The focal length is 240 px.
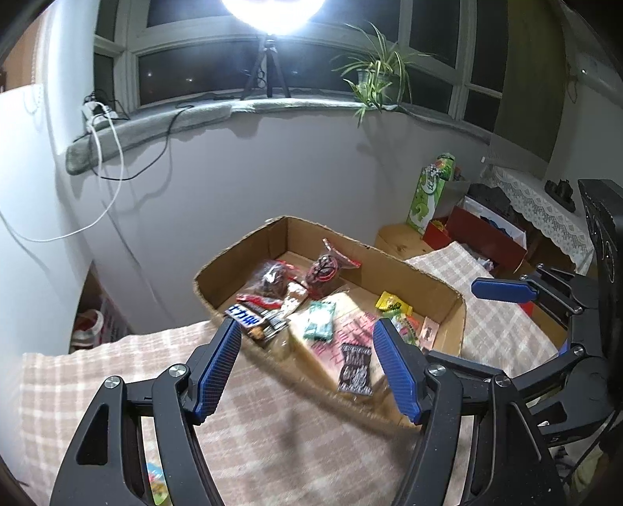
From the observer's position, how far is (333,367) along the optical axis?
0.18 meters

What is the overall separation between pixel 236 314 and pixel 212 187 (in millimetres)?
405

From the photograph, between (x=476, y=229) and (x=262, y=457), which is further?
(x=476, y=229)

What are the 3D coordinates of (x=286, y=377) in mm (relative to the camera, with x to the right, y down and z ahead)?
(-23, 114, 200)

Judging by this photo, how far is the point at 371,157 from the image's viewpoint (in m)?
0.66

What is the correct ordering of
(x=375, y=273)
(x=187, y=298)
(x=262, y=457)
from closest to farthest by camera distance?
(x=262, y=457)
(x=375, y=273)
(x=187, y=298)

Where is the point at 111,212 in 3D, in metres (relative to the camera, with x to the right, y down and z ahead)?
(-0.486, -0.103, 0.434)

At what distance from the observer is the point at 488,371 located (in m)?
0.09

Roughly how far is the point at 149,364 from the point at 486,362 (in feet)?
1.29

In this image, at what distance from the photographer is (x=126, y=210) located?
1.484ft

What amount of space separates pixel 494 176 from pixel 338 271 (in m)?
1.14

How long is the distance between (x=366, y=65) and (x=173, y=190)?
61.9 centimetres

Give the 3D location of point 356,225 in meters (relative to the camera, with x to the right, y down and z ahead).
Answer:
(0.153, -0.093, 0.804)

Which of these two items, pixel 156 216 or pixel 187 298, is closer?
pixel 156 216

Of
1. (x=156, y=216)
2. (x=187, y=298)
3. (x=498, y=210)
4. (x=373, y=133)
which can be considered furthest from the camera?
(x=498, y=210)

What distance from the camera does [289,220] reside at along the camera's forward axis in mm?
319

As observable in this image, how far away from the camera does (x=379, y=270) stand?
11.06 inches

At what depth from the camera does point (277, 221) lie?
0.31 metres

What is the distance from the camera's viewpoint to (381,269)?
0.28m

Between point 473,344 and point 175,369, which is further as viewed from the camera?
point 473,344

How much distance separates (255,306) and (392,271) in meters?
0.16

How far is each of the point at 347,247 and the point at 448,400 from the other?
0.24m

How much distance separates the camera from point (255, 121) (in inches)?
18.65
